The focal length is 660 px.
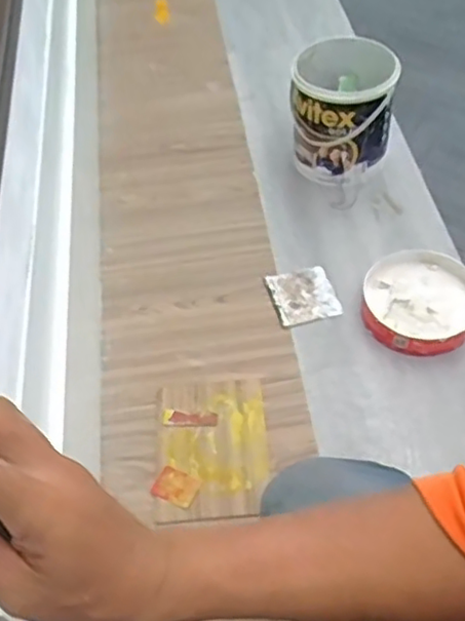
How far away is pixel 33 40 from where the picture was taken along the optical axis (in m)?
0.981

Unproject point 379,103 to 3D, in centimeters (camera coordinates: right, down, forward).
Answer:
(24.4, -34.3, 111.5)

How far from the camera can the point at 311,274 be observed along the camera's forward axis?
1.093 meters

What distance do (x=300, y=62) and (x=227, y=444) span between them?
67.7 cm

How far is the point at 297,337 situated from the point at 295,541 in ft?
2.174

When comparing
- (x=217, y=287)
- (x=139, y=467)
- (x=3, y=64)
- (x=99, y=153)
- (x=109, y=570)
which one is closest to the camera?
(x=109, y=570)

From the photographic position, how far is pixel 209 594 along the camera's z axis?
34.1cm

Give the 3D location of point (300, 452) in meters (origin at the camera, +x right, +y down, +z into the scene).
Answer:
(0.092, 0.193, 0.891)

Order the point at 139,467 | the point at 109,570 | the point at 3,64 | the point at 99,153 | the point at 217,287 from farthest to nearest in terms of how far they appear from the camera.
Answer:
the point at 99,153 → the point at 217,287 → the point at 139,467 → the point at 3,64 → the point at 109,570

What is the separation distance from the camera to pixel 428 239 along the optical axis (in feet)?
3.740

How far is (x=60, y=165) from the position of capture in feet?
3.267

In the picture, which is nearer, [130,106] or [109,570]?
[109,570]

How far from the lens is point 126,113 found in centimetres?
140.1

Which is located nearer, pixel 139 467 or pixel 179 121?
pixel 139 467

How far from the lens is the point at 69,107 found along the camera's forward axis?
1.127m

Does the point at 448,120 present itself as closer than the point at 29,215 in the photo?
No

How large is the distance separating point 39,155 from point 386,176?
0.632 meters

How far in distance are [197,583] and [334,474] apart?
305 millimetres

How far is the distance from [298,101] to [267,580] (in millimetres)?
956

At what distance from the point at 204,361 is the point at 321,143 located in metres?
0.459

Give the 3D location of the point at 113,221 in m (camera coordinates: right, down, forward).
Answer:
(-0.217, -0.162, 1.222)

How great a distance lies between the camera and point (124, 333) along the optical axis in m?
1.044

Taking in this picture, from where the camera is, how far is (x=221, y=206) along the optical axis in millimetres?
1236
